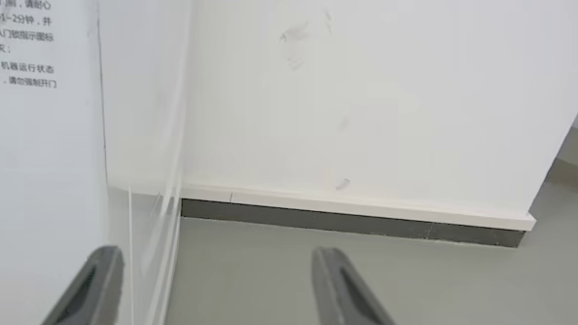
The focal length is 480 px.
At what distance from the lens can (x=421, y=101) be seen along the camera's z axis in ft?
2.882

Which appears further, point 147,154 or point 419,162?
point 419,162

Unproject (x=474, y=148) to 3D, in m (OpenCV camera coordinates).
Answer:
(0.323, -0.021, 0.925)

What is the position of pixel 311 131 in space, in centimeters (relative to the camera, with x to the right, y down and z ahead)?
(3.7, -5.3, 88.8)

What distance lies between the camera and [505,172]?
3.128 ft

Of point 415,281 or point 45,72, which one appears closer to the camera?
point 45,72

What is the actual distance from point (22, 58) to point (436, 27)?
0.730 m

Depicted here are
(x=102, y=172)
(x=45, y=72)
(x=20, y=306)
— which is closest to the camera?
(x=45, y=72)

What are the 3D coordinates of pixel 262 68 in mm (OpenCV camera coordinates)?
(-48, -155, 833)

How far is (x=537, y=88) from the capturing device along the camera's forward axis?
0.890 m

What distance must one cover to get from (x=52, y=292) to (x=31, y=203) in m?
0.064

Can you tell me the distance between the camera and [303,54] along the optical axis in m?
0.829

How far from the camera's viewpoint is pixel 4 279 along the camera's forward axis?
25.9 cm

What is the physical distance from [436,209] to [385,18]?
1.216 ft

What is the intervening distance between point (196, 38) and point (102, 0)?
60.9cm

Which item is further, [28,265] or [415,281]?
[415,281]

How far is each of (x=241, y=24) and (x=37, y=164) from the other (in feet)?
2.022

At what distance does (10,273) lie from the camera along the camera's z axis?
0.257 m

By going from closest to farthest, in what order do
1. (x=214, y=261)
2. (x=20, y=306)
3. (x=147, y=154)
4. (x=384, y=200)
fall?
(x=20, y=306) < (x=147, y=154) < (x=214, y=261) < (x=384, y=200)

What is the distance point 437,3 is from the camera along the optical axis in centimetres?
81.4

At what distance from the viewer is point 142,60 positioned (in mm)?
318

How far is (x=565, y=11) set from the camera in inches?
33.02

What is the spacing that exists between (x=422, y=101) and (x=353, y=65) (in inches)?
5.37
